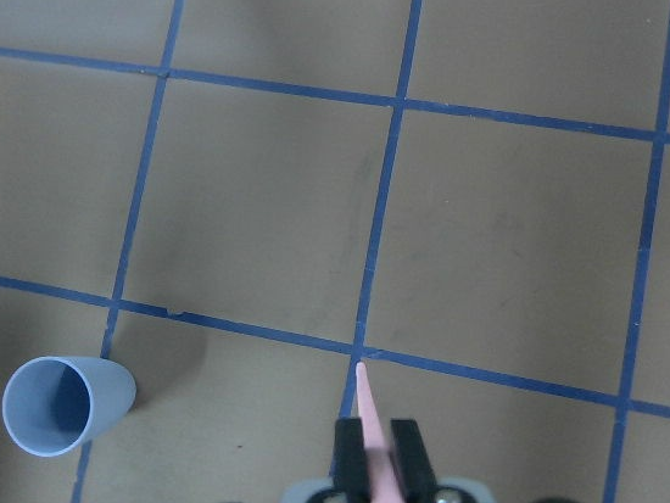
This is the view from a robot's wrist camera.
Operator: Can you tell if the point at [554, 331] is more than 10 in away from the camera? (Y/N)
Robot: Y
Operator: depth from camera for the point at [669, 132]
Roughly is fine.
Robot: 20 in
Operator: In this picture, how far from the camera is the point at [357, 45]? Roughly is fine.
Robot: 22 in
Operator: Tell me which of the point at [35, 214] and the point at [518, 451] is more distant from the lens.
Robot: the point at [35, 214]
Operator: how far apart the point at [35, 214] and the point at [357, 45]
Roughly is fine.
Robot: 15 in
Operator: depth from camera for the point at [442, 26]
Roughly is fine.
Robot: 21 in
